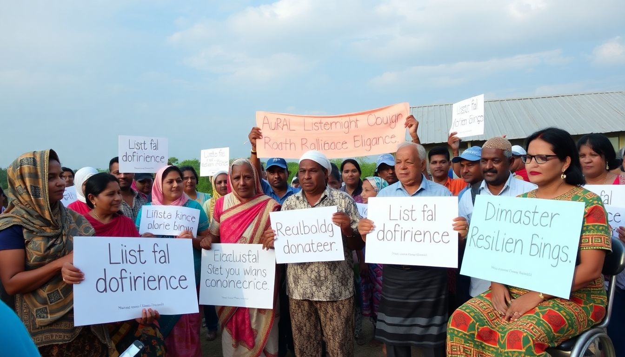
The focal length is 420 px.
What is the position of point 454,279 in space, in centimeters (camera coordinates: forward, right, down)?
(425, 142, 101)

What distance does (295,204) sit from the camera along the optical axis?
390cm

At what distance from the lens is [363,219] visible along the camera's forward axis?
3596 mm

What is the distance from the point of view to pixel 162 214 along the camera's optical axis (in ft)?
14.1

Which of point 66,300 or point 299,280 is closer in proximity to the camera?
point 66,300

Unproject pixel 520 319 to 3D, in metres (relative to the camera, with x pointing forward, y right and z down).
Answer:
(2.73, 1.34, 0.91)

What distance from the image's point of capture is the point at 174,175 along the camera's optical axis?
4.68m

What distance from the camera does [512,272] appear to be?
2828 millimetres

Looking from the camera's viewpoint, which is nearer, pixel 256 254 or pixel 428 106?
pixel 256 254

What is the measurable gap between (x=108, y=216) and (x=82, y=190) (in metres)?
1.73

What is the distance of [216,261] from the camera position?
4109 millimetres

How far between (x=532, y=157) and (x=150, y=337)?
331 cm

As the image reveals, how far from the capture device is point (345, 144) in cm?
459

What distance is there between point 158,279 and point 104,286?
396mm

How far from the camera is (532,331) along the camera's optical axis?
2.57 m

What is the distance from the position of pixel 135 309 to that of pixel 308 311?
1446 millimetres

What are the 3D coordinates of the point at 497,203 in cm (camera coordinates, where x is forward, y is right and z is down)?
(299, 130, 18)

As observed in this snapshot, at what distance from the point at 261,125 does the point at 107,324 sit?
8.21ft

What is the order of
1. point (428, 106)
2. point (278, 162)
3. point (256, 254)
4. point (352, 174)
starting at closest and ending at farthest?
1. point (256, 254)
2. point (278, 162)
3. point (352, 174)
4. point (428, 106)

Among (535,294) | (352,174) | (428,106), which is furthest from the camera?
(428,106)

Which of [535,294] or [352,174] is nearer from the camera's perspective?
[535,294]

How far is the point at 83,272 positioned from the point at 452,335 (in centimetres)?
262

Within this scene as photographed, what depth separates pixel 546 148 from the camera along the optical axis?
9.53 feet
